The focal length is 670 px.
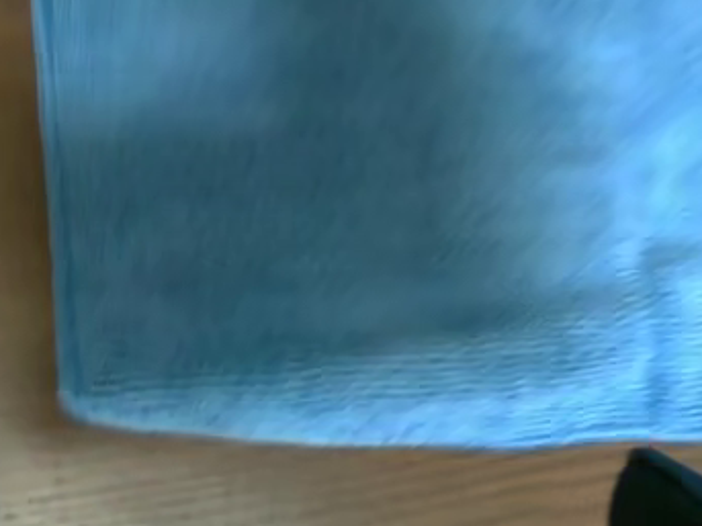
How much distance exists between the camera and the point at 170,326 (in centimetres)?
15.1

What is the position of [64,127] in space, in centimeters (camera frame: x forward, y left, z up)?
(14.7, 6.6, 3.1)

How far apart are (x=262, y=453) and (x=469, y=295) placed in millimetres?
64

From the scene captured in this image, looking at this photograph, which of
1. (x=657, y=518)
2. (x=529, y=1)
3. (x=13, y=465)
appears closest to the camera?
(x=657, y=518)

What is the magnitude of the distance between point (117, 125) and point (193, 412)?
0.069 meters

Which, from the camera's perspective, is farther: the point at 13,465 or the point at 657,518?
the point at 13,465

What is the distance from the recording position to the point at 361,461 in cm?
16.7

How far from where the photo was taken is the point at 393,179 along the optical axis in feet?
0.541

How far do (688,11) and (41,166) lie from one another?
17.7 centimetres

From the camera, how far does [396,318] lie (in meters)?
0.164

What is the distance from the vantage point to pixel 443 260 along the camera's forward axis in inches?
6.58

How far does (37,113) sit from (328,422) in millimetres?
101

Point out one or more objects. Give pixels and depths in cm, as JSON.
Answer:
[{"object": "cloth", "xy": [455, 164], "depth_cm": 16.9}]

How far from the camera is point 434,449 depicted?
0.565 feet

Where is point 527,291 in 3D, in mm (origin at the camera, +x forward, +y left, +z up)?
(173, -44, -7)

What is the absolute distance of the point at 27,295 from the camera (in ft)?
0.492

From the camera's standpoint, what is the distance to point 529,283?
0.568 feet
